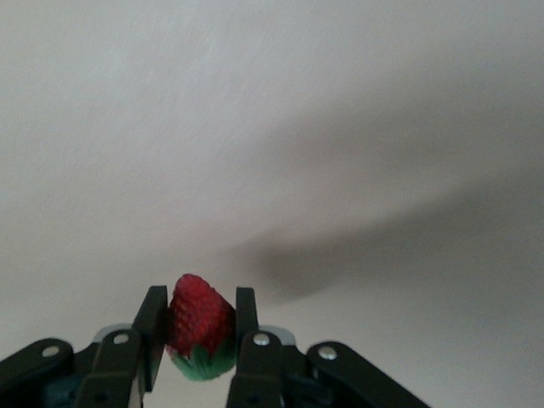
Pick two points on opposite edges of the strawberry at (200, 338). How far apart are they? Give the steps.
Physical size ~ 3.7 cm
Endpoints: (200, 278), (200, 379)
Size in pixels = 379 - 278 = 101 px
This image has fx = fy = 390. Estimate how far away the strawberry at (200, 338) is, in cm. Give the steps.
Distance from the camera = focal length * physical size / size in pixels = 390 * 3.7 / 101 = 14.3 cm
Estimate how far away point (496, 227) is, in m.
0.189
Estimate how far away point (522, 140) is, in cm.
18.0
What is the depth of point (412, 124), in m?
0.189
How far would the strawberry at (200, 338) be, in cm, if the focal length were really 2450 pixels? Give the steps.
Distance from the camera = focal length * physical size / size in pixels = 2450 * 3.7 / 101 = 89.8 cm
